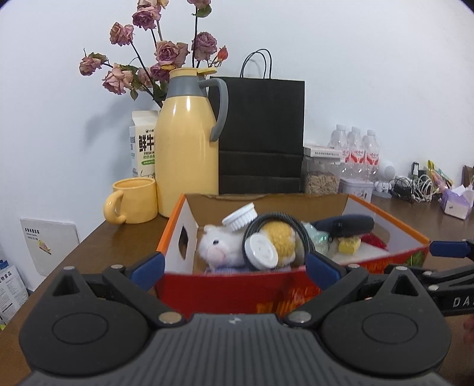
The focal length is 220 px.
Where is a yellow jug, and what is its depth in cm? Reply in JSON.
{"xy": [186, 142], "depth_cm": 40.4}
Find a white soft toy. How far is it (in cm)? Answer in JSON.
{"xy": [219, 246], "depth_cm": 24.1}
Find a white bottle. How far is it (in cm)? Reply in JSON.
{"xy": [262, 249], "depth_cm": 21.9}
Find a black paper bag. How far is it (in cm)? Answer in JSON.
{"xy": [262, 133], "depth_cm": 54.8}
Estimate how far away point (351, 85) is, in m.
0.608
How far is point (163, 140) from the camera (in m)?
0.406
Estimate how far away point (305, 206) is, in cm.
40.4
